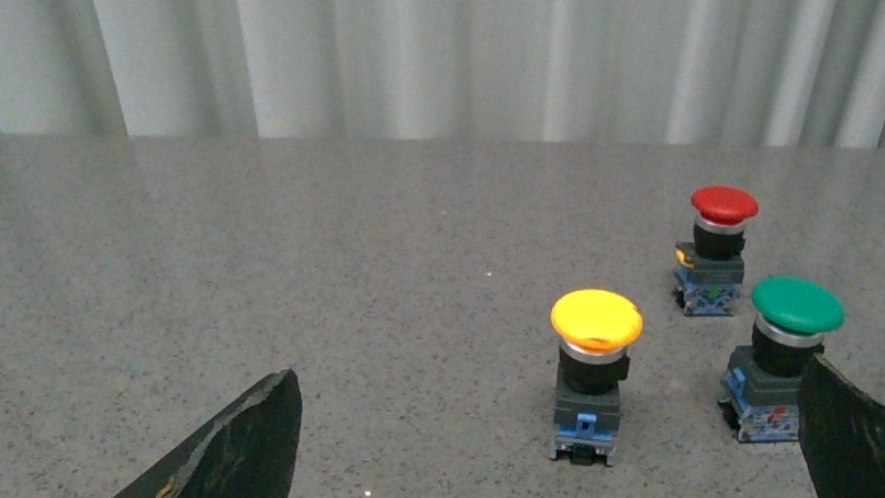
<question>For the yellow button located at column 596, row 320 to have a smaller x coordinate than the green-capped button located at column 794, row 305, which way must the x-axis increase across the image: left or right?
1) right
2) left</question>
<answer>1) right</answer>
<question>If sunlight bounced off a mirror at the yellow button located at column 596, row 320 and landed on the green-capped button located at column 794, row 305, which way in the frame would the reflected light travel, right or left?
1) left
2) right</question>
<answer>2) right</answer>
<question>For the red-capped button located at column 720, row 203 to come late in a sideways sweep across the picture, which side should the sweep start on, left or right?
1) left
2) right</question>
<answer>1) left</answer>
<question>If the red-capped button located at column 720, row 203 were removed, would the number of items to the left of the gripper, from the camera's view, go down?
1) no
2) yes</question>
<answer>1) no</answer>
